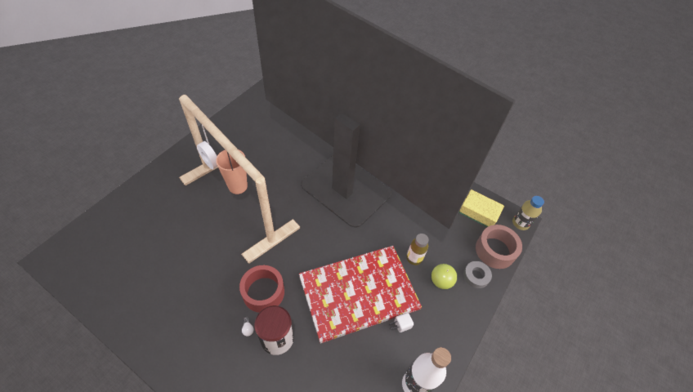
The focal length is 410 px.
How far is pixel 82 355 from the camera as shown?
1710 millimetres

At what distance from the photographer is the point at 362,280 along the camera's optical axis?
99.7 centimetres

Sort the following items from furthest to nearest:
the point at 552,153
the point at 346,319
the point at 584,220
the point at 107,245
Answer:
1. the point at 552,153
2. the point at 584,220
3. the point at 107,245
4. the point at 346,319

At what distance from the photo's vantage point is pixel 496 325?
188.0 centimetres

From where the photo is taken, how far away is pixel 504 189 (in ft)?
7.680

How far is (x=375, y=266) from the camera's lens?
1.020 m

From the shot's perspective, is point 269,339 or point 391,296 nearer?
point 269,339

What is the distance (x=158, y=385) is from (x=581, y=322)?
1.831 metres

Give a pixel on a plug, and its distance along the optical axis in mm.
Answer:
(402,322), 925 mm

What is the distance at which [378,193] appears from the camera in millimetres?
1156

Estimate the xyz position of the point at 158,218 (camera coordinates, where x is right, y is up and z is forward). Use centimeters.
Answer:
(-49.4, -5.9, 108.3)

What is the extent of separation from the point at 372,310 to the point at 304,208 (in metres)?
0.337

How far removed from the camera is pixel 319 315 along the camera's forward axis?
0.942 meters

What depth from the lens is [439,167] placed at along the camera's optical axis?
840mm

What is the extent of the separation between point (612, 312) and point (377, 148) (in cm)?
169.2

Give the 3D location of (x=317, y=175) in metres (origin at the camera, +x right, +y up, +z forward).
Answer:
(-0.083, 0.060, 1.182)

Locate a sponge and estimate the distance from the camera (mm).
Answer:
(480, 209), 1107 mm

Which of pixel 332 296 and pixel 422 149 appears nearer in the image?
pixel 422 149

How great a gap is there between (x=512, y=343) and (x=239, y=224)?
55.08 inches
